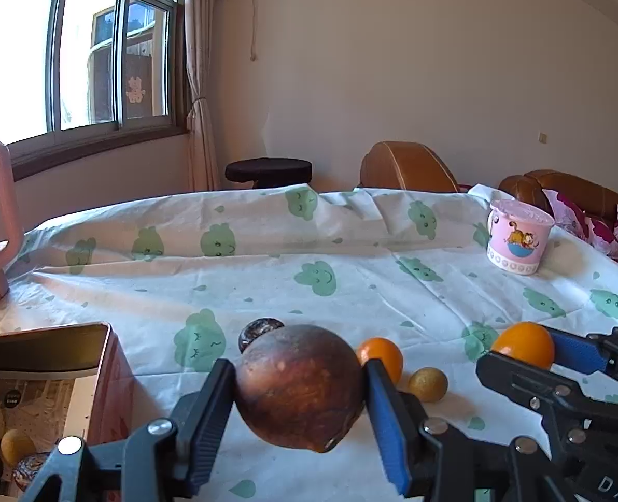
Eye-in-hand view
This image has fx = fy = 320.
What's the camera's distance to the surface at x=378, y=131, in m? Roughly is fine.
2.3 m

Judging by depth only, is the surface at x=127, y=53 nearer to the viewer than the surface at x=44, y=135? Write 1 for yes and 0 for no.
0

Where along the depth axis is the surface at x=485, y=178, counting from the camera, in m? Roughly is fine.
2.4 m

